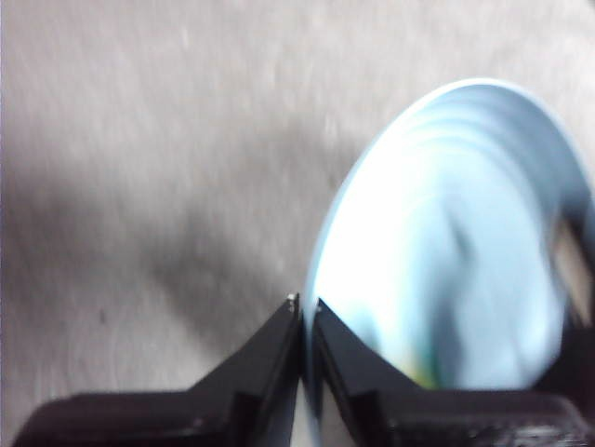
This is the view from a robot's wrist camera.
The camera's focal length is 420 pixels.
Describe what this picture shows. A blurry close-up shows a pale blue, rounded, dish-like object on the right, with dark gripper parts at the bottom and a speckled grey-brown surface behind.
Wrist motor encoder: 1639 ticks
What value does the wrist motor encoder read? The wrist motor encoder reads 1639 ticks.
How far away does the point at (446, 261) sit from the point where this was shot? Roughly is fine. 19 cm
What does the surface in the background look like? It is grey-brown with small, faint light speckles.
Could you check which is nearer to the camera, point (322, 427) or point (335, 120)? point (322, 427)
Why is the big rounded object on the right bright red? It isn't red; it's pale blue.
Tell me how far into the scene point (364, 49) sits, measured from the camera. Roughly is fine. 43 cm
